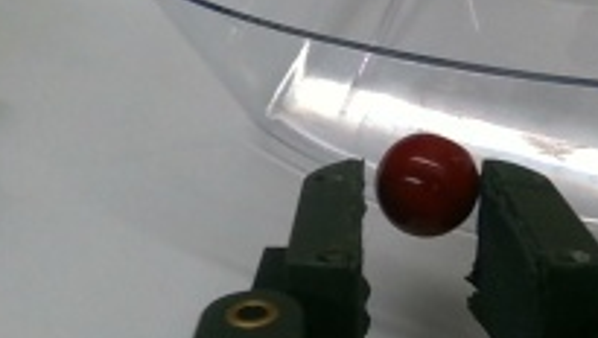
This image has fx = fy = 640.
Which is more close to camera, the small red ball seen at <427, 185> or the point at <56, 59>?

The small red ball seen at <427, 185>

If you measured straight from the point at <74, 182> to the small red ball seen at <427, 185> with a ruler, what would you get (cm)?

11.6 centimeters

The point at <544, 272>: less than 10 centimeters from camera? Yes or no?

Yes

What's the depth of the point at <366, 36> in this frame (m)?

0.175 meters

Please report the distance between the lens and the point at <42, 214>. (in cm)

17.0 centimeters

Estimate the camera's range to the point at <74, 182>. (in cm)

17.4 centimeters

